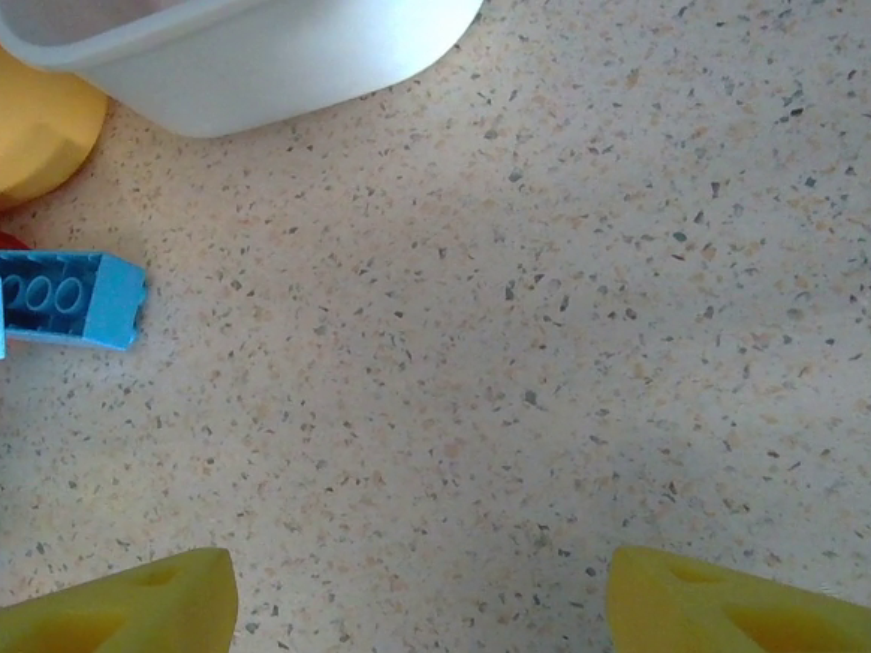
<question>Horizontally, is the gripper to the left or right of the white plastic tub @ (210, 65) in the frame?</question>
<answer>right</answer>
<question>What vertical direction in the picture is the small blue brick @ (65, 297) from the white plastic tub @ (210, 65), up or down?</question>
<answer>down</answer>
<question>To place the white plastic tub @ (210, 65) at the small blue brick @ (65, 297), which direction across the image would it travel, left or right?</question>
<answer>left</answer>
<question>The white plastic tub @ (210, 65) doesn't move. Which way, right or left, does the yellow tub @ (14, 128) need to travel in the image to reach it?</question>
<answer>right</answer>
